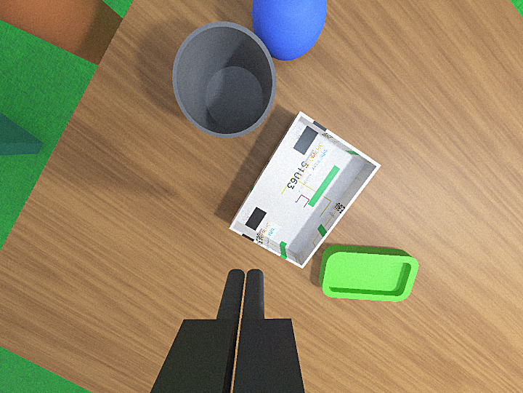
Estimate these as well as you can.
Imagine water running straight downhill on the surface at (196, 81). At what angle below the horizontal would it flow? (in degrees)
81

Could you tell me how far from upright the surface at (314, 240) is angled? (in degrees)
1

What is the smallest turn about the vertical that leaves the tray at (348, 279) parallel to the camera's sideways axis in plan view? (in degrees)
4

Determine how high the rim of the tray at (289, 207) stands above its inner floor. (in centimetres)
2.2

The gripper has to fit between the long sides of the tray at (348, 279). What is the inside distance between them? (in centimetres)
4.6

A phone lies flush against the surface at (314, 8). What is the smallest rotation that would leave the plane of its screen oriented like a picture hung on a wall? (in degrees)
52

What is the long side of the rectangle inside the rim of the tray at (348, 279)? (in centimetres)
8.9

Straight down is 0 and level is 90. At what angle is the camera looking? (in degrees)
15

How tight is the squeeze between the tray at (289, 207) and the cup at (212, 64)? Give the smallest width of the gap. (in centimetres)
2.4

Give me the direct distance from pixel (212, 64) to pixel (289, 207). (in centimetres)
15.4

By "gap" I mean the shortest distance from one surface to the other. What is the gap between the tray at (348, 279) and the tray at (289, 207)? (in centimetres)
2.3

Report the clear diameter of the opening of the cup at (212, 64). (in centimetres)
6.8

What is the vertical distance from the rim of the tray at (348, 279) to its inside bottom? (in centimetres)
0.8

